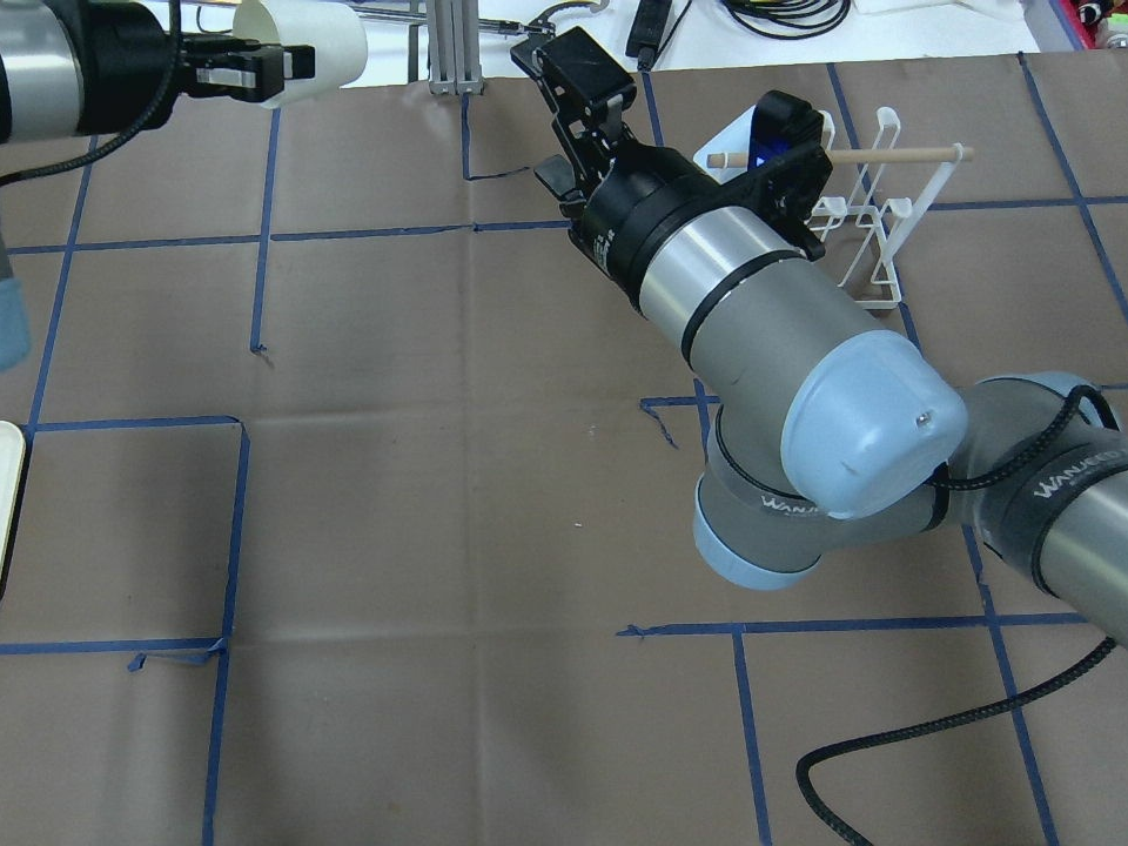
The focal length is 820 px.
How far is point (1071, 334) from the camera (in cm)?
88.1
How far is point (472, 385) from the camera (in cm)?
89.5
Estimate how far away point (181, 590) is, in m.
0.824
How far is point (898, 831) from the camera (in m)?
0.702
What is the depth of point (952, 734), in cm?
73.2
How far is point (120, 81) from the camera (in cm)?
47.7
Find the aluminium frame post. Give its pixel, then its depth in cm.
(454, 26), 97.4 cm
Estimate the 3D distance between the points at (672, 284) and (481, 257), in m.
0.577
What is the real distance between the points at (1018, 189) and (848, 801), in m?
0.723
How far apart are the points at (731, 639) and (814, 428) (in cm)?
48.3
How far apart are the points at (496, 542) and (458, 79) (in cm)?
60.0
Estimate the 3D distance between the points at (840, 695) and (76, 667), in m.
0.719
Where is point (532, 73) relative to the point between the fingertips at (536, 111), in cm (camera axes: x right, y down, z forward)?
-0.8, -0.1, -5.5
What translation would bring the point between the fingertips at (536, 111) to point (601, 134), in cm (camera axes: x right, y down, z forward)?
2.6, 4.7, -9.0
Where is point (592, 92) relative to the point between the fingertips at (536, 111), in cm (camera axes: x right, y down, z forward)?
1.8, 3.2, -11.0
